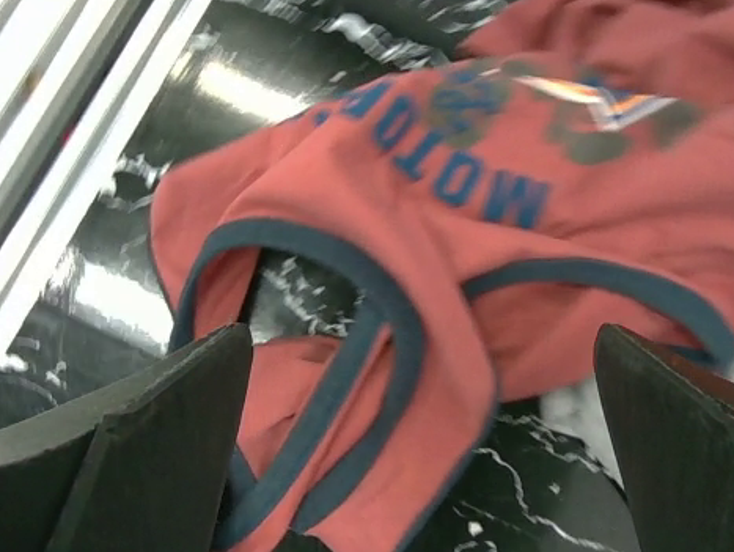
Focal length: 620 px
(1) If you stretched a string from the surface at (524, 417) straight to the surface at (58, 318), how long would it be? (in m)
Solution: 0.249 metres
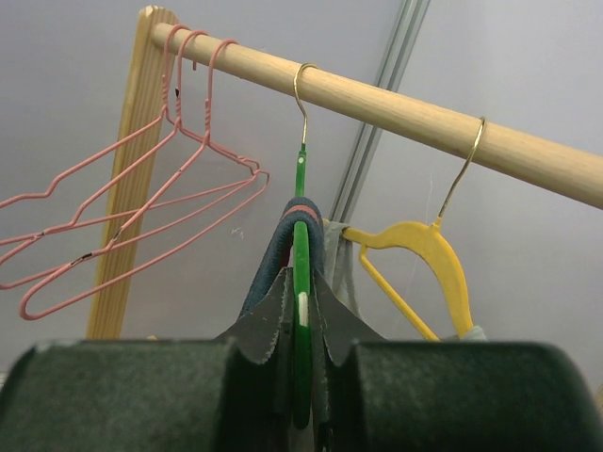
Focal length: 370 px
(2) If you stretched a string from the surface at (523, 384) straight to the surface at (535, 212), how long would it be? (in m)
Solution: 0.431 metres
